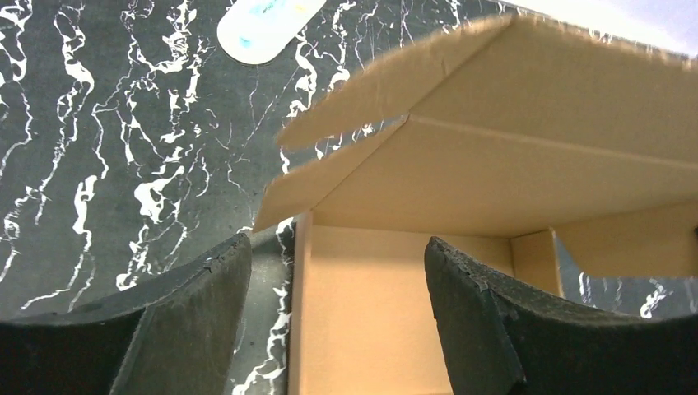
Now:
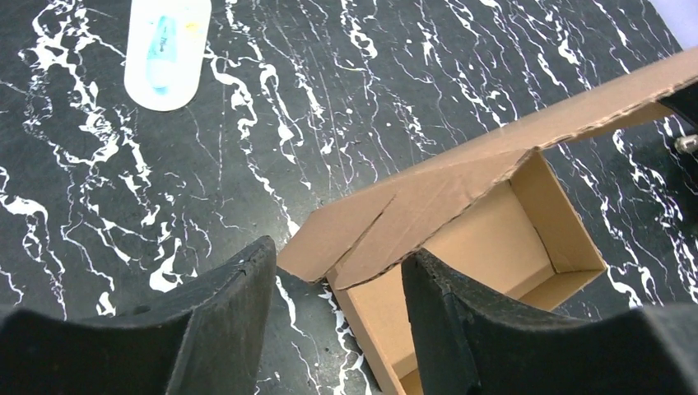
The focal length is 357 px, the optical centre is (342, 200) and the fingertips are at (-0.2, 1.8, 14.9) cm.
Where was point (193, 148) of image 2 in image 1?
[241, 101]
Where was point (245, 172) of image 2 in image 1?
[274, 145]
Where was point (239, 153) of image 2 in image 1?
[278, 127]
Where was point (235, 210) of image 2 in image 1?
[246, 171]
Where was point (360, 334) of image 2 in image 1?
[293, 342]
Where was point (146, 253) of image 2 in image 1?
[148, 164]
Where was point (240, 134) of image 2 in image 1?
[288, 112]
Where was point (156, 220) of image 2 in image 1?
[174, 142]
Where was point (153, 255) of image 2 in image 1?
[153, 169]
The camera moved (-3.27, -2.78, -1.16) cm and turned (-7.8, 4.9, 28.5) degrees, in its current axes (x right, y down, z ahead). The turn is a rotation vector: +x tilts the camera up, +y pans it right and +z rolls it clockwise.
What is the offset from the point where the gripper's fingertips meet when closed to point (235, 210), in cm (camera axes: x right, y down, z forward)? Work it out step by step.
Same point in image 1: (246, 171)
Lens distortion: small
Corrected for the turn = (246, 171) rotated by (7.8, -4.9, -28.5) degrees = (198, 181)
Disparity in x = 198 − 235 = -37 px
Pixels from centre = 198 − 342 = -144 px
Depth = (focal length × move right − pixels from centre × move ahead) / disparity = (357 × (-3.27) − (-144) × (-1.16)) / (-37) = (-1167.39 − 167.04) / (-37) = -1334.43 / (-37) = 36.1 cm
Right of the camera = (x − centre x) × depth / focal length = (235 − 342) × 36.1 / 357 = -10.8 cm
Down from the camera = (y − centre y) × depth / focal length = (210 − 200) × 36.1 / 357 = 1.0 cm
Offset = (right, down, depth) − fingertips = (-10.8, 1.0, 36.1) − (-0.2, 1.8, 14.9) = (-10.6, -0.8, 21.2) cm
If I closed now, would that point be between the fingertips? no
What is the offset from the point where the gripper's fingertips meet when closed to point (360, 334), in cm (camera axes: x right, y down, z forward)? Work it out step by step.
Same point in image 1: (293, 342)
Lens distortion: small
Corrected for the turn = (293, 342) rotated by (7.8, -4.9, -28.5) degrees = (325, 304)
Disparity in x = 325 − 360 = -35 px
Pixels from centre = 325 − 342 = -17 px
Depth = (focal length × move right − pixels from centre × move ahead) / disparity = (357 × (-3.27) − (-17) × (-1.16)) / (-35) = (-1167.39 − 19.72) / (-35) = -1187.11 / (-35) = 33.9 cm
Right of the camera = (x − centre x) × depth / focal length = (360 − 342) × 33.9 / 357 = 1.7 cm
Down from the camera = (y − centre y) × depth / focal length = (334 − 200) × 33.9 / 357 = 12.7 cm
Offset = (right, down, depth) − fingertips = (1.7, 12.7, 33.9) − (-0.2, 1.8, 14.9) = (1.9, 10.9, 19.0) cm
If I closed now, would that point be between the fingertips? no
